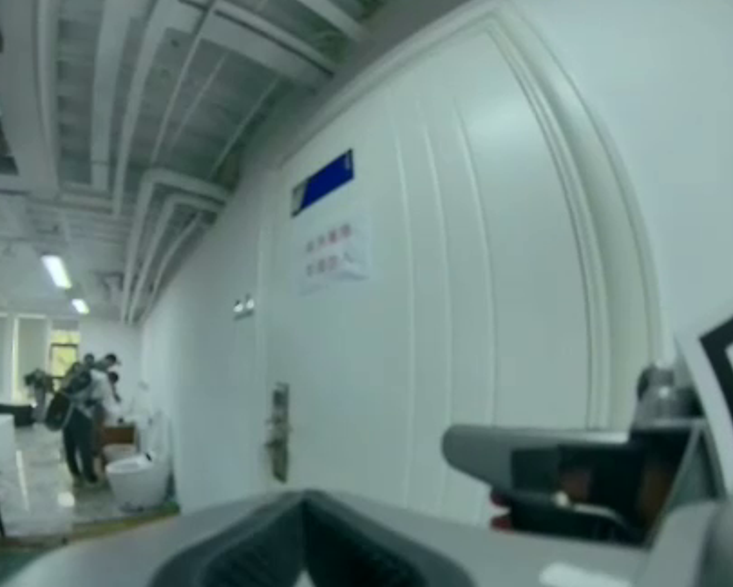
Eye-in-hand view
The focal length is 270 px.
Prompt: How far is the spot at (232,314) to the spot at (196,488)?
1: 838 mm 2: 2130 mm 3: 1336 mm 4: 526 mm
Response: 3

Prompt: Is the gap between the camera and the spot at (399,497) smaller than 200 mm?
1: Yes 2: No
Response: 2

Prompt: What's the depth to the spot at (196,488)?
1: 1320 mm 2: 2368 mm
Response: 1

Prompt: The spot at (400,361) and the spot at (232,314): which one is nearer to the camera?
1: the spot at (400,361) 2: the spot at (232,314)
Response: 1

